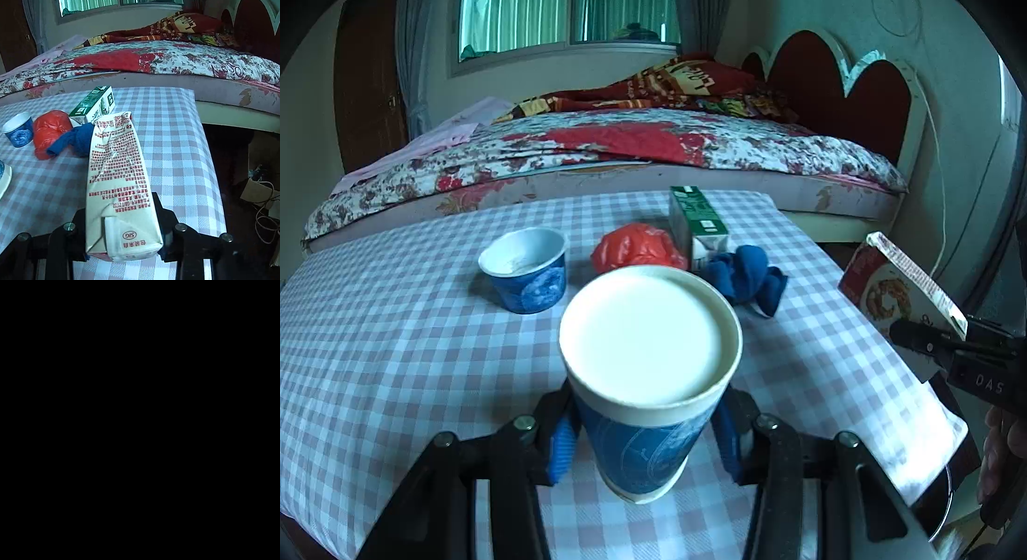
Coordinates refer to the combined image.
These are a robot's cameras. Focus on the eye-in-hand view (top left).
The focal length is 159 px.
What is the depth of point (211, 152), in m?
0.805
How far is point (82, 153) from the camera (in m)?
0.235
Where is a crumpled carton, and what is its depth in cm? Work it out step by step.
Pixel: (117, 175)
Opposite edges: (86, 195), (149, 181)
Apparent span = sqrt((149 - 86)**2 + (195 - 181)**2) = 65 px
Actual span ~ 3.7 cm
Distance = focal length * actual span / apparent span = 159 * 3.7 / 65 = 9.1 cm
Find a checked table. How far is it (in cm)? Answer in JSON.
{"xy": [173, 146], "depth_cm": 24.2}
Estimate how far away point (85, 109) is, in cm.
25.8
